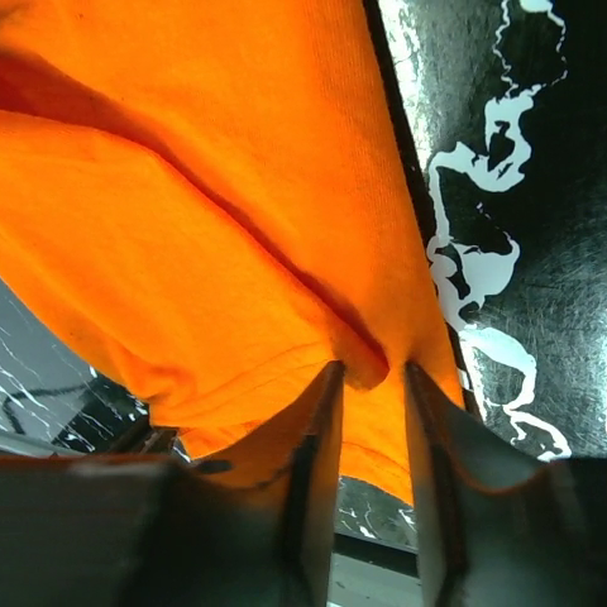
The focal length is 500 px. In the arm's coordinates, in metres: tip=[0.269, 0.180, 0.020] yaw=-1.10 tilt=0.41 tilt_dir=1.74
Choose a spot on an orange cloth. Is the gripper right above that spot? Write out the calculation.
Orange cloth: pixel (189, 196)
Going straight down, the gripper lands at: (378, 361)
Offset right in the picture ~ -0.053 m
Offset up in the picture ~ 0.048 m
Picture right, in the arm's axes = (cos(yaw), sin(yaw)) = (cos(-1.10), sin(-1.10)) = (0.454, -0.891)
Picture up, in the arm's axes = (-sin(yaw), cos(yaw)) = (0.891, 0.454)
Move = offset right * picture right + offset up * picture up = -0.053 * (0.454, -0.891) + 0.048 * (0.891, 0.454) = (0.019, 0.069) m
Goal = tip + move = (0.269, 0.180) + (0.019, 0.069) = (0.288, 0.249) m
Length of the move = sqrt(0.019**2 + 0.069**2) = 0.072 m
Lined up (within 0.02 m)? 0.072 >= 0.02, so no
